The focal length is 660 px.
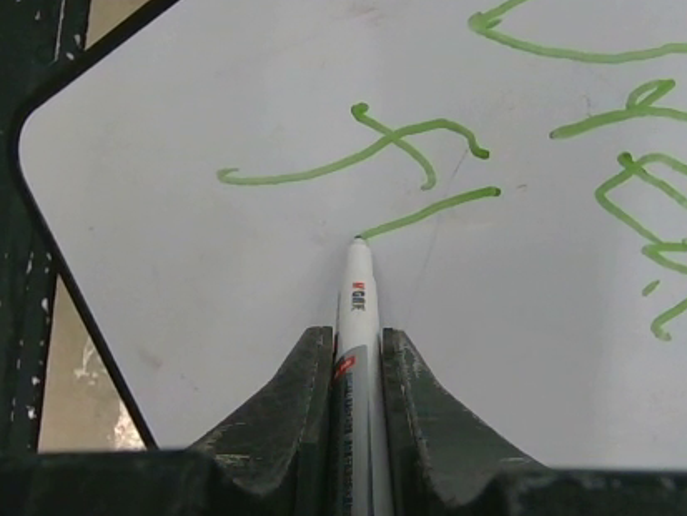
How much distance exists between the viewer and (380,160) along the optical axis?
183 mm

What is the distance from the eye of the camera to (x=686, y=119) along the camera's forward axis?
14.9 cm

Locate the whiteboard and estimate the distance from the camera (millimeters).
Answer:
(203, 39), 202 millimeters

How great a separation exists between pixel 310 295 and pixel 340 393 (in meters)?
0.090

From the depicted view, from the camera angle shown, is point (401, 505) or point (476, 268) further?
point (476, 268)

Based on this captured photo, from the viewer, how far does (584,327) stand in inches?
6.64

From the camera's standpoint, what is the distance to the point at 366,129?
0.183m

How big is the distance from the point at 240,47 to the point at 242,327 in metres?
0.089

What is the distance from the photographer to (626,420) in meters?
0.170

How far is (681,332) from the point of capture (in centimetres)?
15.9

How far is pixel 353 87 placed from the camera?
18.2 centimetres

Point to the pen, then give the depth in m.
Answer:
[356, 290], 0.158 m

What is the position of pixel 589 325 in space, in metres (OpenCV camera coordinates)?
(0.064, 0.018, 0.168)

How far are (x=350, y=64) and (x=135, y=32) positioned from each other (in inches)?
3.11

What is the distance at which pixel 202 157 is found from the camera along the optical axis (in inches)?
8.36

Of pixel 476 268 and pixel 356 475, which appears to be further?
pixel 476 268

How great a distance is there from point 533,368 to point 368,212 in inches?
2.49

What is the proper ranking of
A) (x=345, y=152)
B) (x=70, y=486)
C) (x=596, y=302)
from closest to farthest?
(x=70, y=486), (x=596, y=302), (x=345, y=152)

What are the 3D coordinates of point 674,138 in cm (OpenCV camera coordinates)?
(7.8, -2.8, 15.1)
